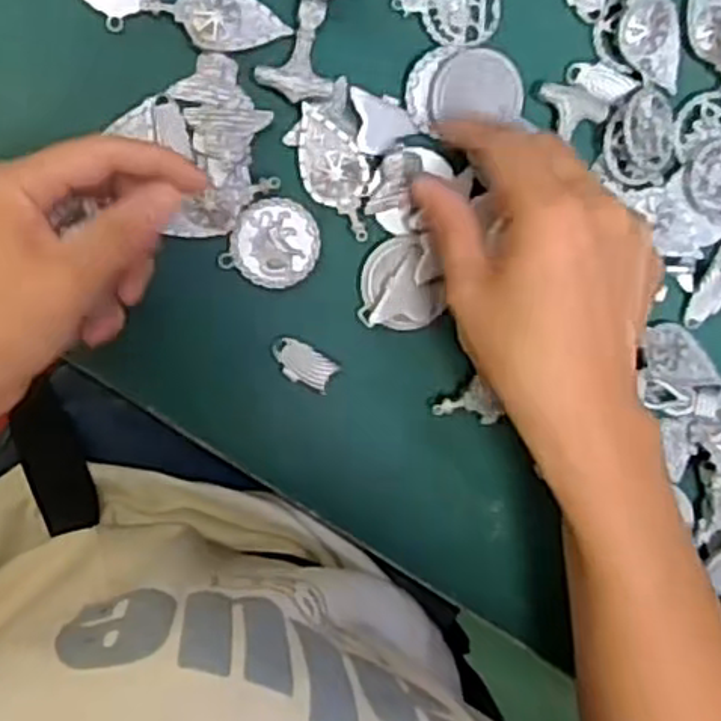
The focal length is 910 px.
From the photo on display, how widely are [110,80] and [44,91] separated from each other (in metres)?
0.028

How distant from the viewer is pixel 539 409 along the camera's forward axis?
338 mm

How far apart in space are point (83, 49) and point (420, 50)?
0.140 metres

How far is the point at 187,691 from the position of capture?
0.761 feet

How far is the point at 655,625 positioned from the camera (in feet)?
1.183

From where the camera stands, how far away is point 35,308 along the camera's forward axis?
0.287 m

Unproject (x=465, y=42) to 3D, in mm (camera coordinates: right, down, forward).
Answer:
(40, -134, 393)

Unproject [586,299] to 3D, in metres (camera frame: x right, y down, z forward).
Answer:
(0.074, -0.022, 0.332)

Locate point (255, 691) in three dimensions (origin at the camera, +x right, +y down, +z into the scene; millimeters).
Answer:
(-30, 88, 241)

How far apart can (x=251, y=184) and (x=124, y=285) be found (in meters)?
0.078

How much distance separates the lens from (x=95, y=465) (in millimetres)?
489

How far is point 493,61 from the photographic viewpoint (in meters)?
0.394

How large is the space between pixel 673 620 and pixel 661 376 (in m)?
0.120

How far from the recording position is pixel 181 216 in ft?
1.218

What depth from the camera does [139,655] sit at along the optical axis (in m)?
0.242

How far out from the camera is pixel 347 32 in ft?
1.247
